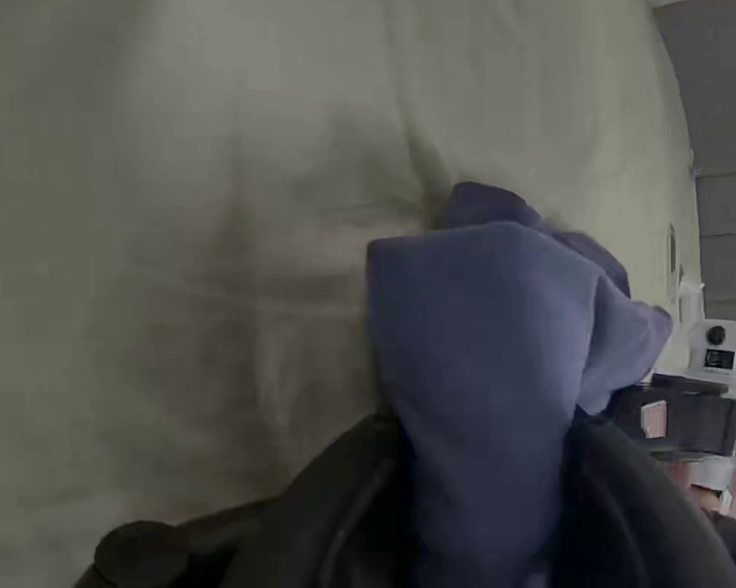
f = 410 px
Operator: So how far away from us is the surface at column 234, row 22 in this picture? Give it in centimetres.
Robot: 7.9 cm
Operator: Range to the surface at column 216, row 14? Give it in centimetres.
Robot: 7.6 cm
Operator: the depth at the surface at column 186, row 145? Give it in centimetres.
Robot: 7.7 cm
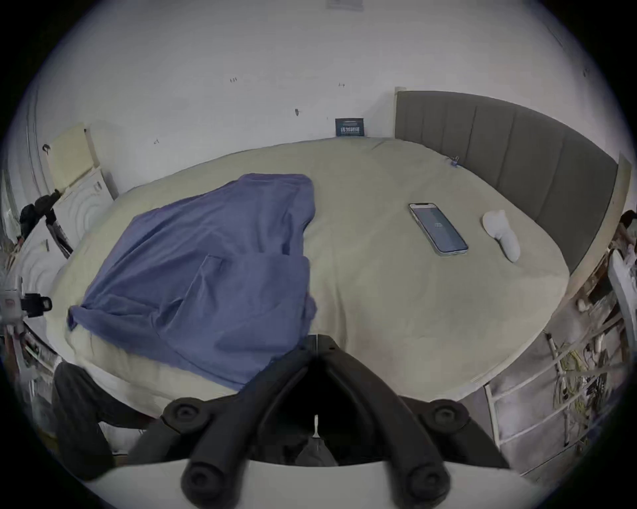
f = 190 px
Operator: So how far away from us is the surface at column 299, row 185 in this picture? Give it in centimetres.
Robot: 42.3 cm
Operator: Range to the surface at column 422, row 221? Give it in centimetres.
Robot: 32.3 cm
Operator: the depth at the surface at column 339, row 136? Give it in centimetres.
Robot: 101.0 cm
